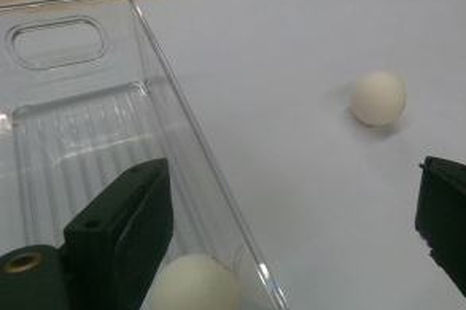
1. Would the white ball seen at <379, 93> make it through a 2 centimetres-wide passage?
no
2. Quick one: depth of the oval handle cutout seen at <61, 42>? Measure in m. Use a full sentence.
In this image, the depth of the oval handle cutout seen at <61, 42> is roughly 0.237 metres.
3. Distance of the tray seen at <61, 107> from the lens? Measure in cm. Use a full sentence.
Measured from the camera, the tray seen at <61, 107> is 24.7 centimetres away.
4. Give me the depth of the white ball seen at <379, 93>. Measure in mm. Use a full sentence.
The white ball seen at <379, 93> is at a depth of 240 millimetres.
